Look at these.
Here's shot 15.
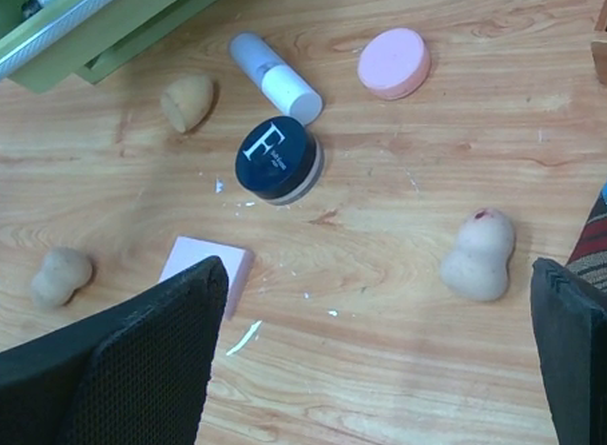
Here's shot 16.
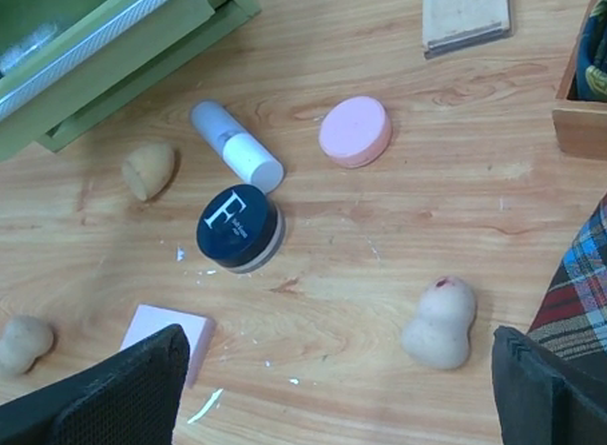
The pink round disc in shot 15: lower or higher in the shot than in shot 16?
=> higher
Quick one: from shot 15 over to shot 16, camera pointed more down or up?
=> up
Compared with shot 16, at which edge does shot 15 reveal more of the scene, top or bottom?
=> bottom
